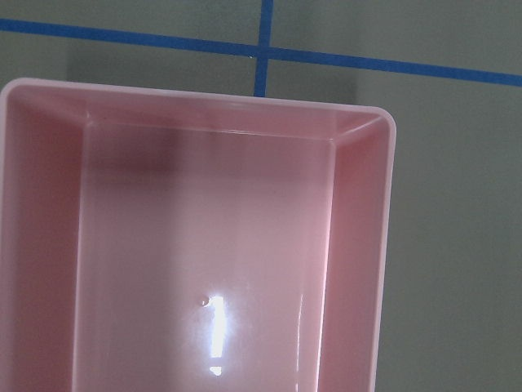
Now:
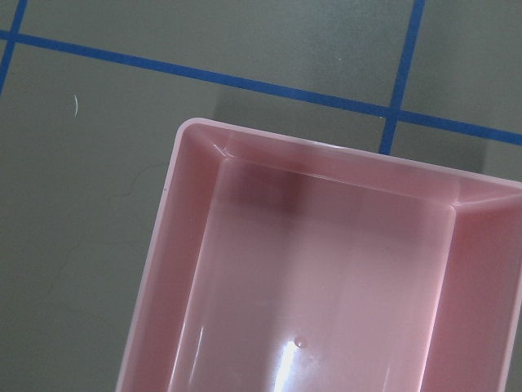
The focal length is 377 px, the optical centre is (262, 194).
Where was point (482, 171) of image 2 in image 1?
[355, 101]
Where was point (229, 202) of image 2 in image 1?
[102, 171]
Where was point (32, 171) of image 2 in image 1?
out of view
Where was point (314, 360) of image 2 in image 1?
[219, 315]
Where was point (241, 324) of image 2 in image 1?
[139, 295]
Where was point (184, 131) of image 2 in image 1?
[9, 97]
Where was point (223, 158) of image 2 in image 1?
[86, 121]
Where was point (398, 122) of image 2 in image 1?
[269, 61]
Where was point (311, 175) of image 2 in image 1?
[187, 128]
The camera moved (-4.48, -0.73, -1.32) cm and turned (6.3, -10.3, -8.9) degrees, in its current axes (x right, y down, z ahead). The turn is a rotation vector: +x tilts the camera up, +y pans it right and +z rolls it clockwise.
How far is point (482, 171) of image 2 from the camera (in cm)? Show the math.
In image 1: (355, 101)
Lens distortion: small
With the camera's turn undone = (355, 101) rotated by (-6.3, 10.3, 8.9) degrees = (439, 161)
Shift in x = 439 - 482 = -43 px
Pixels from centre = 439 - 262 = 177 px
Depth = (focal length · move right - pixels from centre · move ahead) / shift = (377 · (-4.48) - 177 · (-1.32)) / (-43) = (-1688.96 - (-233.64)) / (-43) = -1455.32 / (-43) = 33.8 cm
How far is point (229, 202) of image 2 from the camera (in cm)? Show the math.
In image 1: (102, 171)
Lens distortion: small
With the camera's turn undone = (102, 171) rotated by (-6.3, 10.3, 8.9) degrees = (179, 195)
Shift in x = 179 - 229 = -50 px
Pixels from centre = 179 - 262 = -83 px
Depth = (focal length · move right - pixels from centre · move ahead) / shift = (377 · (-4.48) - (-83) · (-1.32)) / (-50) = (-1688.96 - 109.56) / (-50) = -1798.52 / (-50) = 36.0 cm
